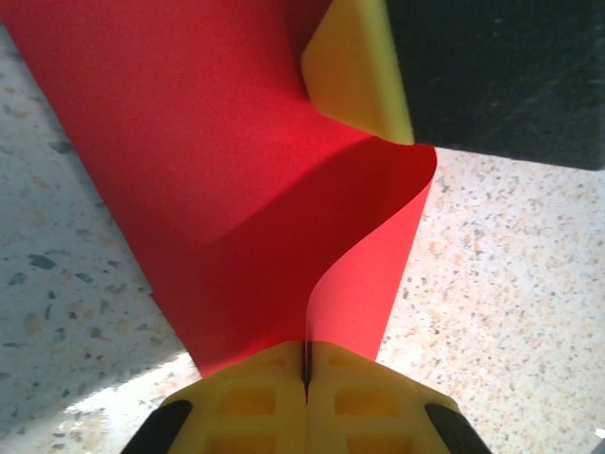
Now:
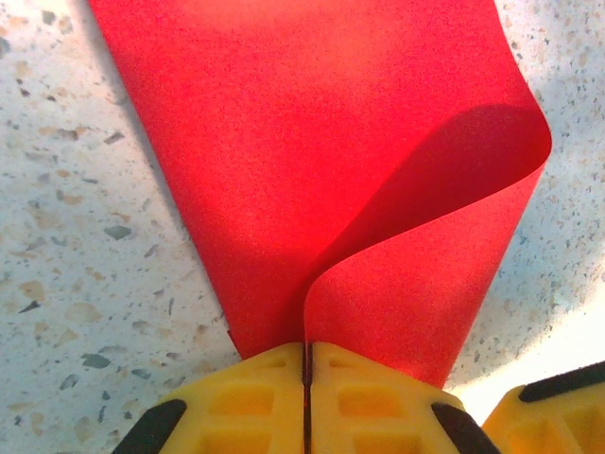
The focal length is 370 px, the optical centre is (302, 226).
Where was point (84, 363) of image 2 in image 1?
[31, 263]
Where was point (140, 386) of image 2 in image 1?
[83, 288]
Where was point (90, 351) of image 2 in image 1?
[36, 252]
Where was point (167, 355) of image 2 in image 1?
[108, 264]
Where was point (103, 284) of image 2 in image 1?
[48, 192]
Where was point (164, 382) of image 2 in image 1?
[105, 287]
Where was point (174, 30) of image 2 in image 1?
out of view
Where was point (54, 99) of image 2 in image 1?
out of view
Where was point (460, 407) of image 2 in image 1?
on the gripper
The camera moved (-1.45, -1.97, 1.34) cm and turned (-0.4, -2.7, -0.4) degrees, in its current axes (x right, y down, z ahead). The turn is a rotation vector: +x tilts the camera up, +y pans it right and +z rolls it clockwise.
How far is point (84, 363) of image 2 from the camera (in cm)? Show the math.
In image 1: (31, 263)
Lens distortion: small
Corrected for the turn = (31, 263) rotated by (0.4, 2.7, 0.4) degrees = (57, 257)
Disparity in y = 257 - 363 = -106 px
Pixels from centre = 257 - 226 = 31 px
Depth = (focal length * move down - pixels from centre * move ahead) / disparity = (370 * (-1.97) - 31 * 1.34) / (-106) = (-728.9 - 41.54) / (-106) = -770.44 / (-106) = 7.3 cm
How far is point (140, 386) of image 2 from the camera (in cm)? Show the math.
In image 1: (83, 288)
Lens distortion: small
Corrected for the turn = (83, 288) rotated by (0.4, 2.7, 0.4) degrees = (106, 282)
Disparity in y = 282 - 386 = -104 px
Pixels from centre = 282 - 226 = 56 px
Depth = (focal length * move down - pixels from centre * move ahead) / disparity = (370 * (-1.97) - 56 * 1.34) / (-104) = (-728.9 - 75.04) / (-104) = -803.94 / (-104) = 7.7 cm
